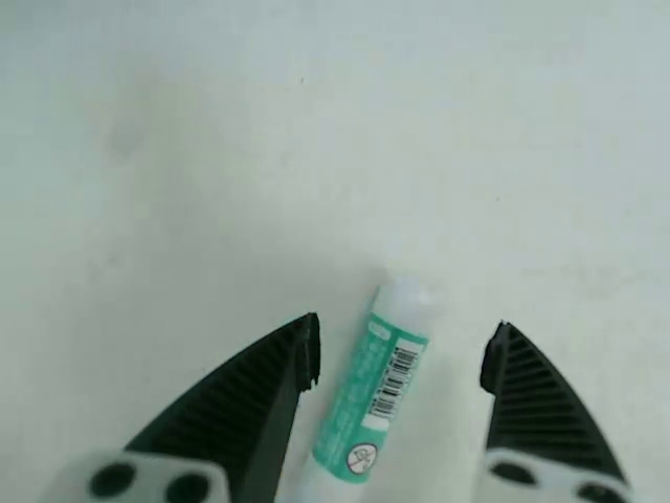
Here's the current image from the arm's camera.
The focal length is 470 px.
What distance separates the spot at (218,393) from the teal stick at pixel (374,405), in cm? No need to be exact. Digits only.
6

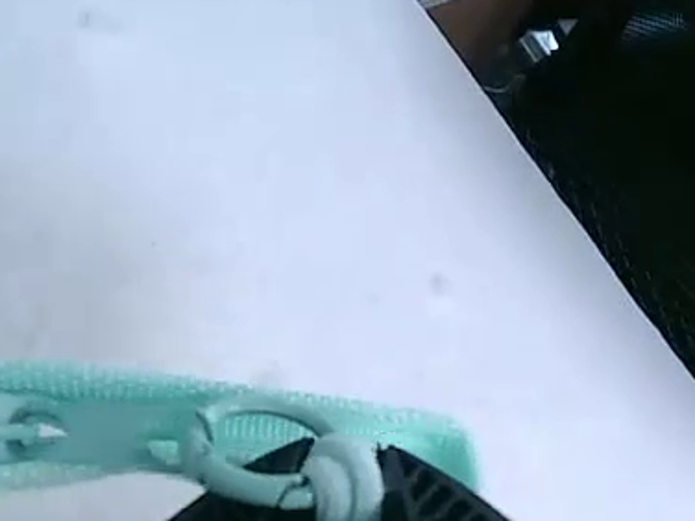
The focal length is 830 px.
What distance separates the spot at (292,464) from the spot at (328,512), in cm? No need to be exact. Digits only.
1

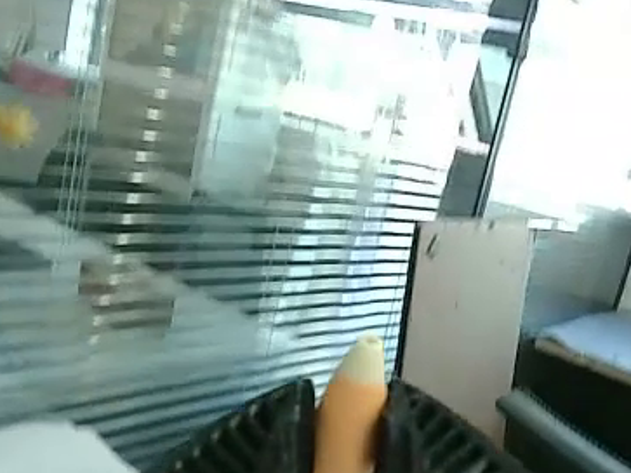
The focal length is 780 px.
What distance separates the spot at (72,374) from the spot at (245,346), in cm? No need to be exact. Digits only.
25

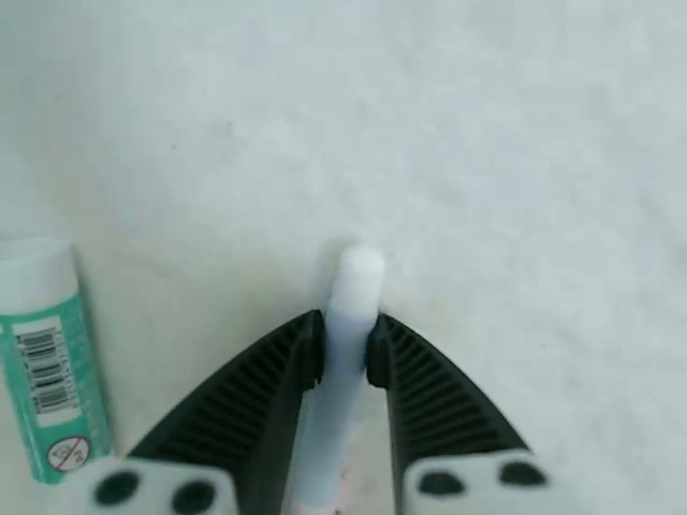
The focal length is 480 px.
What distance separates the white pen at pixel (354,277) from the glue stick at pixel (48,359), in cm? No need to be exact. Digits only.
8

